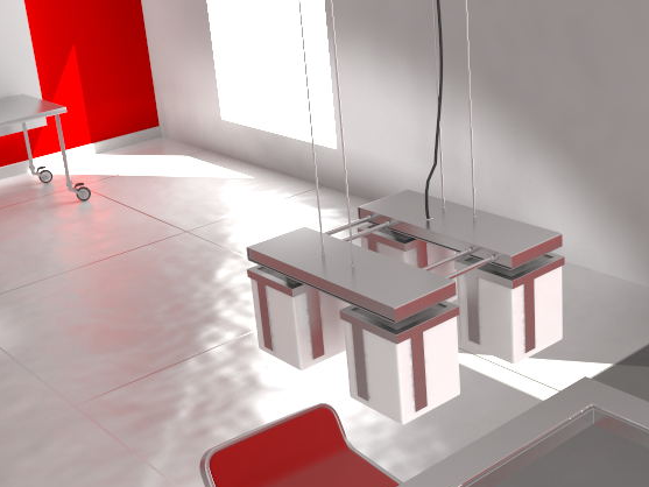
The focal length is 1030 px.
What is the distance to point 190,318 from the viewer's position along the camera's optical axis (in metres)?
5.33

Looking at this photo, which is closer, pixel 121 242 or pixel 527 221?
pixel 527 221

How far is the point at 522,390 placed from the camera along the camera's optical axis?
14.3 ft

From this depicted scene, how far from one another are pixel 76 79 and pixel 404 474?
210 inches

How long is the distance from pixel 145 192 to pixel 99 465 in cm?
349

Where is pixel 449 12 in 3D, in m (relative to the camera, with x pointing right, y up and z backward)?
(0.70, 1.29, -5.72)

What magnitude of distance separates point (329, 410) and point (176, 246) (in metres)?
3.72

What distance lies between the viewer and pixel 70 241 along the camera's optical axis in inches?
258

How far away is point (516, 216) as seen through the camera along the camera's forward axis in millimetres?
5777

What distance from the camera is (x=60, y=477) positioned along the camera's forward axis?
4080 millimetres

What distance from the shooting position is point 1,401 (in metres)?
4.69

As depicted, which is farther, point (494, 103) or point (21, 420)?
point (494, 103)

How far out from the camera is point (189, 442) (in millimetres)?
4230

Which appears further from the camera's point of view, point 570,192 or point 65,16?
point 65,16

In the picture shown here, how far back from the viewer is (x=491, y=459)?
217 centimetres

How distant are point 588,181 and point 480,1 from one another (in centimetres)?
113

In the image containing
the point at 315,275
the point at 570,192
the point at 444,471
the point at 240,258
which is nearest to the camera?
the point at 315,275

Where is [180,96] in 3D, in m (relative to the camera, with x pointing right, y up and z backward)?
(-1.17, 1.19, -8.35)

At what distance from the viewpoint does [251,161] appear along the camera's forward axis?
7.80m

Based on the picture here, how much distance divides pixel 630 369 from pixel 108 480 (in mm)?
2221

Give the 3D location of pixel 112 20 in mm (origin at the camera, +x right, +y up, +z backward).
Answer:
(-1697, 1788, -8274)

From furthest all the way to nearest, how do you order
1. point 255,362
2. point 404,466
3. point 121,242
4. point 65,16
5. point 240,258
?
point 65,16
point 121,242
point 240,258
point 255,362
point 404,466

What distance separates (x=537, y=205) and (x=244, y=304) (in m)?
1.68
